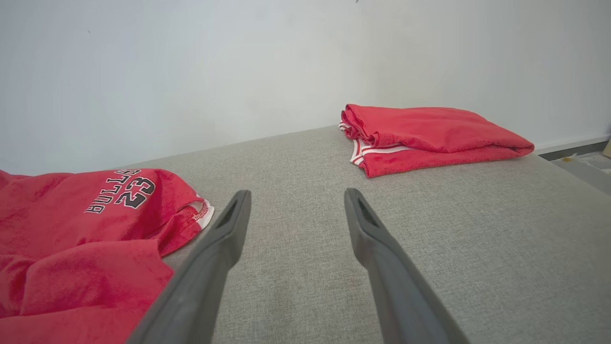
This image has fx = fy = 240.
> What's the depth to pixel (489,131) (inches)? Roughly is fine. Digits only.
11
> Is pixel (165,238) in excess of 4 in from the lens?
yes
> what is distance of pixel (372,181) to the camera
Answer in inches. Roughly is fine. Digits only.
10
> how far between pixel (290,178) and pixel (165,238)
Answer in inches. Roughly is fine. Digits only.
6
